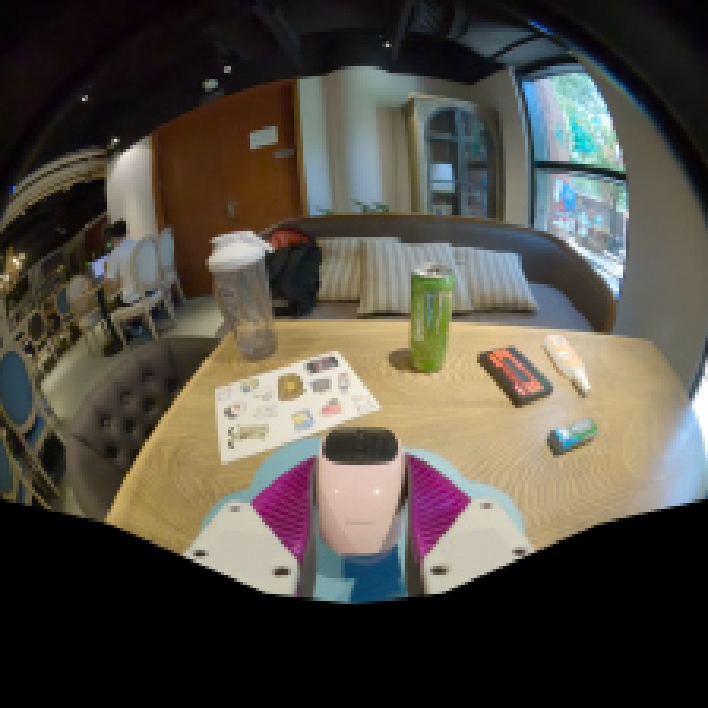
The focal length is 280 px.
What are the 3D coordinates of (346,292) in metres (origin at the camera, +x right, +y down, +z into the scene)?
(-0.037, -0.265, 1.185)

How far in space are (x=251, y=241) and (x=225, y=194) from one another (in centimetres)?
297.3

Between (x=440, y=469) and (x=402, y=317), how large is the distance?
0.822m

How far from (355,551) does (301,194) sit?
296.6cm

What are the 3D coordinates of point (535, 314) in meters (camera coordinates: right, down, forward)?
(0.770, -0.165, 0.985)

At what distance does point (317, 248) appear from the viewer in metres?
1.344

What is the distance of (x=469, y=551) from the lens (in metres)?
0.062

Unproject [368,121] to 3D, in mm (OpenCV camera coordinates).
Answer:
(135, -2294, 2000)

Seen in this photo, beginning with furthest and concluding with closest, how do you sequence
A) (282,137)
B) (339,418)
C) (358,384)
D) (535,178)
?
1. (282,137)
2. (535,178)
3. (358,384)
4. (339,418)

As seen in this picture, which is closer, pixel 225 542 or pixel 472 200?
pixel 225 542

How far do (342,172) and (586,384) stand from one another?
2.780 m

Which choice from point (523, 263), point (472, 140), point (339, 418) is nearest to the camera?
point (339, 418)

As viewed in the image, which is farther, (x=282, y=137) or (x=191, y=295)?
(x=191, y=295)

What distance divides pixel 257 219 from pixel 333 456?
317.4cm

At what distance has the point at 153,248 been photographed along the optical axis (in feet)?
6.289

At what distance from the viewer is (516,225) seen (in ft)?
4.028

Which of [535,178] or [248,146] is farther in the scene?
[248,146]

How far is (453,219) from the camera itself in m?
1.293

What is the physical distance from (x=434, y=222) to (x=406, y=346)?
44.18 inches

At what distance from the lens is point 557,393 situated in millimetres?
337

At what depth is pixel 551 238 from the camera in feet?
3.824

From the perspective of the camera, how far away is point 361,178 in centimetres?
234.4

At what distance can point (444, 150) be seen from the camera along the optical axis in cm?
199.3
